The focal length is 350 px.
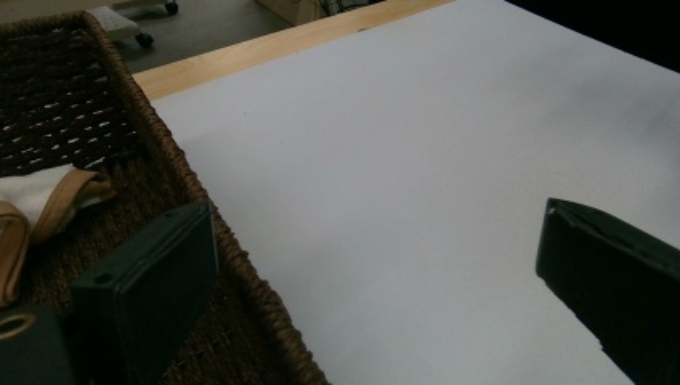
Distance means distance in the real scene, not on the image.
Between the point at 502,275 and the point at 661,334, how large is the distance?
19.5 cm

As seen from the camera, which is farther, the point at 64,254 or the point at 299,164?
the point at 299,164

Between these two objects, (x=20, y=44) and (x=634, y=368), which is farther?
(x=20, y=44)

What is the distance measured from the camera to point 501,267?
9.80 inches

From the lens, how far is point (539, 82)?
42.1cm

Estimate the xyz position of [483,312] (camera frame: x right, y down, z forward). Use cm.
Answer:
(9.5, 7.9, 22.6)

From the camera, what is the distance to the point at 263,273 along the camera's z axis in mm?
234

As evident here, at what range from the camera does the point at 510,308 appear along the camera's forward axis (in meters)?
0.228

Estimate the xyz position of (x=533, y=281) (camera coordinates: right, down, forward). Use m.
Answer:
(0.137, 0.063, 0.242)

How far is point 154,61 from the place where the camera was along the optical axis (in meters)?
1.463

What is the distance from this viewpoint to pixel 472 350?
209 mm

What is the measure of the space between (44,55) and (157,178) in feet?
0.346

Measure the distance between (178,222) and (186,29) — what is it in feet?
6.242

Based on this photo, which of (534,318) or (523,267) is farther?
(523,267)

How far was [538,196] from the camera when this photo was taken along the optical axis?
297mm

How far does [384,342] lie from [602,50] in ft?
1.750

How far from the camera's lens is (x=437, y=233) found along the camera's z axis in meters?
0.265
